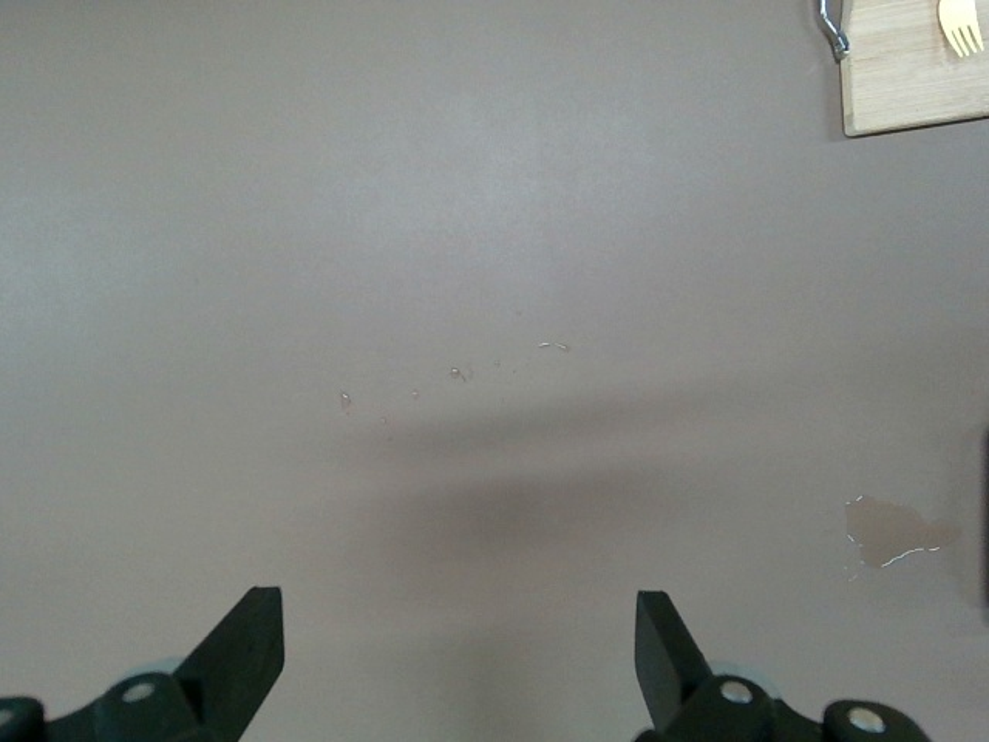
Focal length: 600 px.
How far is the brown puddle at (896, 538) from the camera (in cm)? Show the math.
Physical span: about 8.5 cm
Edges: (846, 525), (936, 549)
Span in the image = sqrt((936 - 846)^2 + (549 - 525)^2) = 93 px
Depth = focal length * physical span / span in the image = 600 * 8.5 / 93 = 54.8 cm
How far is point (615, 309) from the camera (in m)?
0.522
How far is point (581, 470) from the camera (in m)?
0.546
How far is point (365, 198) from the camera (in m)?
0.515
